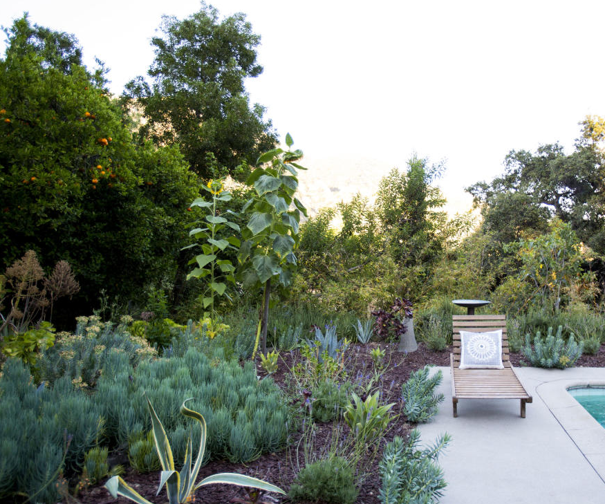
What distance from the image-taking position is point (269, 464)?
270 centimetres

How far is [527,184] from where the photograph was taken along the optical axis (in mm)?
18679

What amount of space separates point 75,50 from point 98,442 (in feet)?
53.9

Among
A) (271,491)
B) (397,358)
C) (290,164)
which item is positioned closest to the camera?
(271,491)

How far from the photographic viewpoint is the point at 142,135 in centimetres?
1538

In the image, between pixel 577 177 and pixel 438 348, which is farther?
pixel 577 177

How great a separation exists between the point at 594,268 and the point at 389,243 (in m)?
13.0

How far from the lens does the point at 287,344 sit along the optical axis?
5.89m

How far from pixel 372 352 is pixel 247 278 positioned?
1.55 meters

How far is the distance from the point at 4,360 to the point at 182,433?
1580mm

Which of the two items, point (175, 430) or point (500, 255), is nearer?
point (175, 430)

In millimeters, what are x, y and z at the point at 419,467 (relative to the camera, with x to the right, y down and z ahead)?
(619, 1138, 2431)

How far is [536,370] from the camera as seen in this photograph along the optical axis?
5580 millimetres

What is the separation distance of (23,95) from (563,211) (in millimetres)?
18684

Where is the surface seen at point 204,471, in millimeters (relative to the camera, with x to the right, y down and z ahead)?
(-531, 1188, 2512)

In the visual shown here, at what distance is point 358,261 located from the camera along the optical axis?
948cm

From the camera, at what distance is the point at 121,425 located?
2519 millimetres

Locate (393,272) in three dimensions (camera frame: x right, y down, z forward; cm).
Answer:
(175, 40, 882)

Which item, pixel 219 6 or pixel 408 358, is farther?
pixel 219 6

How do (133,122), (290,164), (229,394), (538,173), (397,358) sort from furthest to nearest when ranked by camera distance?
(538,173) → (133,122) → (397,358) → (290,164) → (229,394)

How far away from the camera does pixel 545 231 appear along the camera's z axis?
17.5 metres

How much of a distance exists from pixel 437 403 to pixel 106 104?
16.6 ft

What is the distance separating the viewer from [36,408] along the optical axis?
8.10ft
